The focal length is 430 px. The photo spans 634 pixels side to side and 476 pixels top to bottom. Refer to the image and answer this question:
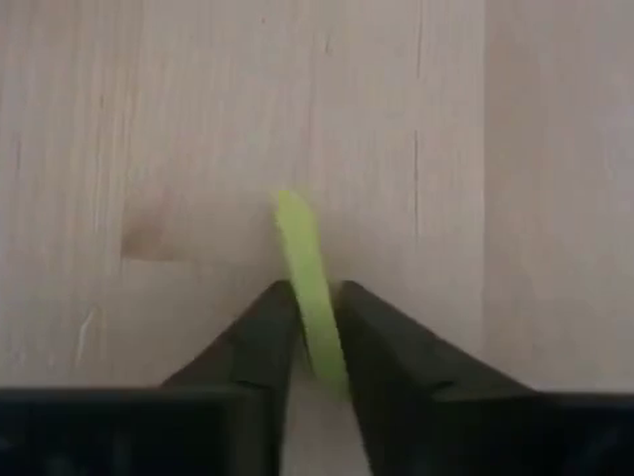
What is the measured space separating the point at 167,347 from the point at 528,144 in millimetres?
102

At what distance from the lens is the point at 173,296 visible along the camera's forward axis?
10.2 centimetres

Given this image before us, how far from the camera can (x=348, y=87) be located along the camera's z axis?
0.358ft

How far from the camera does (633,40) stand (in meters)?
0.115

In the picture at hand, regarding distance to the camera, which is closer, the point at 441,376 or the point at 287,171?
the point at 441,376

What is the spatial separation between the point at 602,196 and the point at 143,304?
117 millimetres

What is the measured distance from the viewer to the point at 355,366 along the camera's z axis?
3.60 inches

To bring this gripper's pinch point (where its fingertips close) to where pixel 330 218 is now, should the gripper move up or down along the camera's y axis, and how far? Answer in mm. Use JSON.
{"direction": "up", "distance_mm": 23}

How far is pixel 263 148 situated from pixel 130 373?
0.064 meters

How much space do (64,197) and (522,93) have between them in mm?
118

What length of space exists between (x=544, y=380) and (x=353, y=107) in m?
0.081

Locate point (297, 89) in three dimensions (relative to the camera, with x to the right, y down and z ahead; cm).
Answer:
(-0.5, -3.7, 10.8)

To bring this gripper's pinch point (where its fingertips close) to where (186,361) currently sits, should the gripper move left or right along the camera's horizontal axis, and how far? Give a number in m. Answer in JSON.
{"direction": "left", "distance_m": 0.032}

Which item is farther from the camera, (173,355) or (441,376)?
(173,355)

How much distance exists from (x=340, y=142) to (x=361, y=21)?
1.25 inches

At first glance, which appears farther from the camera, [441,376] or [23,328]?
[23,328]

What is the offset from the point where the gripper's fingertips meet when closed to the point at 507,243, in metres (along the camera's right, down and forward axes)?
(0.046, -0.017, 0.000)

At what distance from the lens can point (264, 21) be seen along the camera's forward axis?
4.27 inches

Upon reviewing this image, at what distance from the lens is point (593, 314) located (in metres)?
0.110

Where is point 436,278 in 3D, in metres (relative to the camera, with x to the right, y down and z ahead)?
(0.029, 0.010, 0.108)

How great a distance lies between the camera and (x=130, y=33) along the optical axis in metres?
0.106

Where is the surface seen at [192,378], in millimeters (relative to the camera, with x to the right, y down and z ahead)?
(-18, 20, 59)

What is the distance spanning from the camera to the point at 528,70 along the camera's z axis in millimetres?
113

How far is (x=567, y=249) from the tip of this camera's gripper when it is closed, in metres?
0.063

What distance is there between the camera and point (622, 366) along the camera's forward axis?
0.359ft
